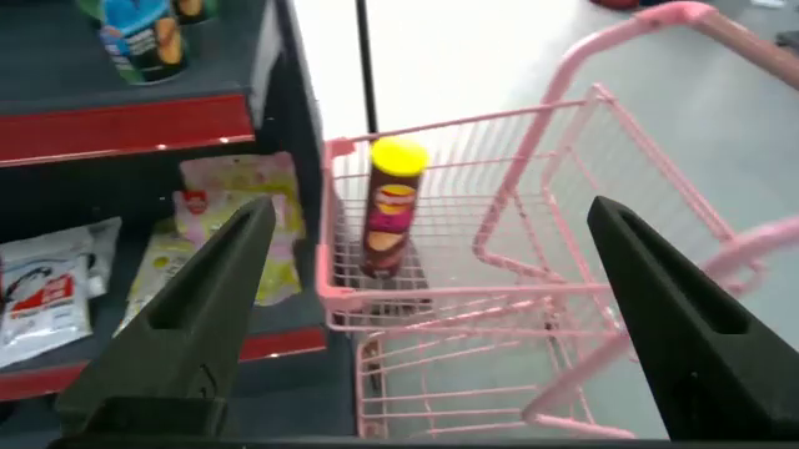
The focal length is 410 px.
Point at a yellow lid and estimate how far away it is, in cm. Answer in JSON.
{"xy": [401, 157], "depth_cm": 47.3}
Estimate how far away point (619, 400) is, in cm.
108.8
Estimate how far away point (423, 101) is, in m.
2.070
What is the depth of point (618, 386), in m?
1.113
